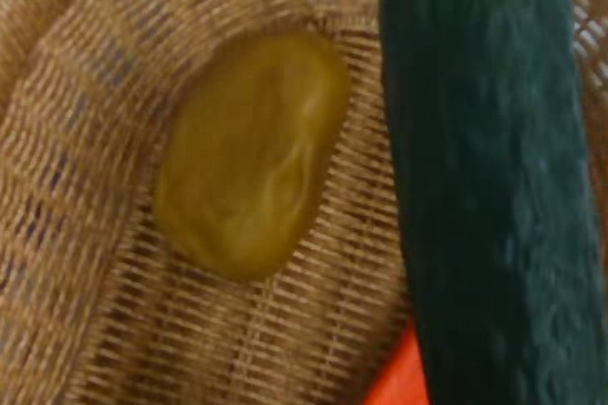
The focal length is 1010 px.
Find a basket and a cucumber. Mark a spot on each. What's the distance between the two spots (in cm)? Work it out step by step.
Basket: at (37, 323), depth ≈ 35.9 cm
Cucumber: at (484, 117), depth ≈ 13.9 cm
Gap in the image plane ≈ 13.4 cm
Depth gap = 35.9 − 13.9 = 22.0 cm
Straight-line distance = √(gap in the image plane² + depth gap²) = √(13.4² + 22.0²) = 25.8 cm
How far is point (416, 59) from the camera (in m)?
0.142
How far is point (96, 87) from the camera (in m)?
0.366
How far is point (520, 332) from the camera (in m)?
0.143
